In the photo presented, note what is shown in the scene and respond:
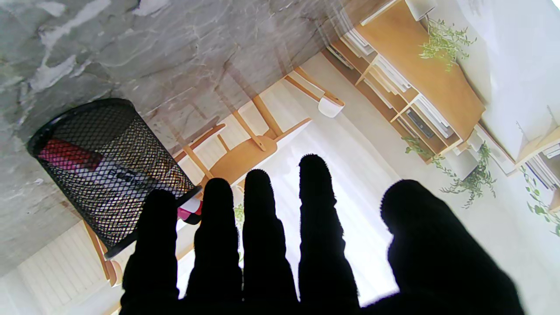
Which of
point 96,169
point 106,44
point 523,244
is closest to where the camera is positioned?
point 106,44

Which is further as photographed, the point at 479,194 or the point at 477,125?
the point at 477,125

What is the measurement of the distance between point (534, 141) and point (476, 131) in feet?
0.583

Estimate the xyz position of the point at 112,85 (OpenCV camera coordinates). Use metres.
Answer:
(-0.115, -0.052, 0.168)

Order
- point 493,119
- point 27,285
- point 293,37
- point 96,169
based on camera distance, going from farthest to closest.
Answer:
point 493,119 → point 27,285 → point 293,37 → point 96,169

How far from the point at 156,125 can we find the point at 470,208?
1.968 feet

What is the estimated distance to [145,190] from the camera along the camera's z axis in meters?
0.184

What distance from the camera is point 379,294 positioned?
43.1 cm

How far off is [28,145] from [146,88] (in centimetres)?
8.9

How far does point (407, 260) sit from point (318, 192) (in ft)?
0.169

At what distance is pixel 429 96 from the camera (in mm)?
534

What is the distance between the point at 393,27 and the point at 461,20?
0.644ft

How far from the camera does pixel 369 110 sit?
51.5 cm

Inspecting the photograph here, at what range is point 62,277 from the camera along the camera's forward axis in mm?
429

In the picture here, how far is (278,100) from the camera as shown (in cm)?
51.3

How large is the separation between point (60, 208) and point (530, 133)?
96.6 centimetres

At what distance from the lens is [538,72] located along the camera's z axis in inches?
23.13

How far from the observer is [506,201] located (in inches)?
19.96

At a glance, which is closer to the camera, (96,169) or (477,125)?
(96,169)

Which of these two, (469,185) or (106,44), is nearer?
(106,44)

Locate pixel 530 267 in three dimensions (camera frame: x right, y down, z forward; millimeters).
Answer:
(532, 224, 483)

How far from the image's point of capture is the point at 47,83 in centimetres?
12.9

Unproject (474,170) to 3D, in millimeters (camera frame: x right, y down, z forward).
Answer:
(430, 25, 507)
